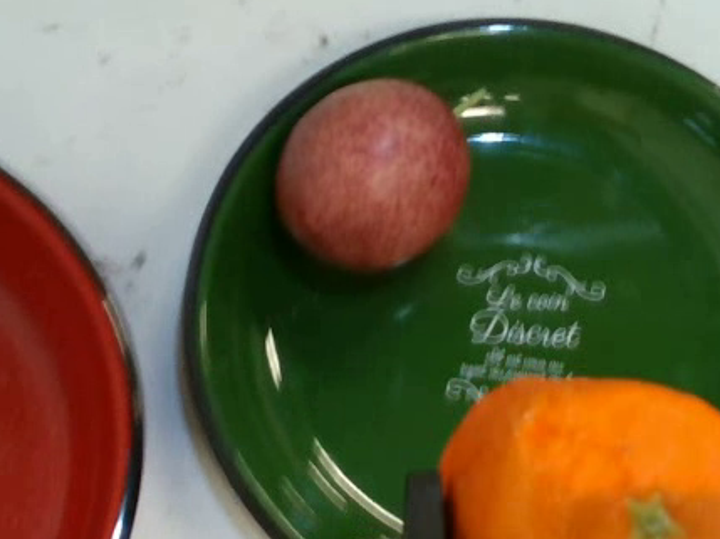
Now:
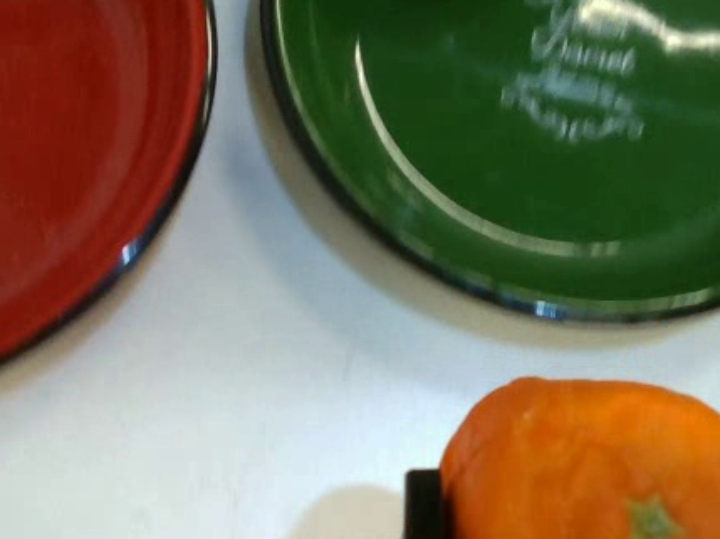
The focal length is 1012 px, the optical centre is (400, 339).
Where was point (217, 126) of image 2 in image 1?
[151, 463]
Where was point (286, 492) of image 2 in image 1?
out of view
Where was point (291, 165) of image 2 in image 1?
[235, 495]
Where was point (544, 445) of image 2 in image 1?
moved
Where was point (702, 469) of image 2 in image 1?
moved
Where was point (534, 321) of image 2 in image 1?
out of view
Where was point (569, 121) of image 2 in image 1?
hidden
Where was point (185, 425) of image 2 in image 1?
out of view
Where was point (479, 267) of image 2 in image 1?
out of view
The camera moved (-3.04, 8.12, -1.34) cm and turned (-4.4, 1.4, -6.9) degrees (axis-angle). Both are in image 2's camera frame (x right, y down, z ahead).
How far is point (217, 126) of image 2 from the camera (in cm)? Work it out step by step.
Match in image 1: (151, 463)
Lens distortion: small
Without the rotation = (151, 463) rotated by (4.4, -1.4, 6.9) degrees = (118, 353)
Disparity in y = 353 - 126 = 227 px
Pixels from centre = 353 - 339 = 14 px
Depth = (focal length * move down - pixels from centre * move ahead) / disparity = (1012 * 8.12 - 14 * (-1.34)) / 227 = (8217.44 - (-18.76)) / 227 = 8236.2 / 227 = 36.3 cm
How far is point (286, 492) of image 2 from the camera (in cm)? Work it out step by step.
Match in image 1: out of view, so can't triangulate
Depth: about 33.4 cm
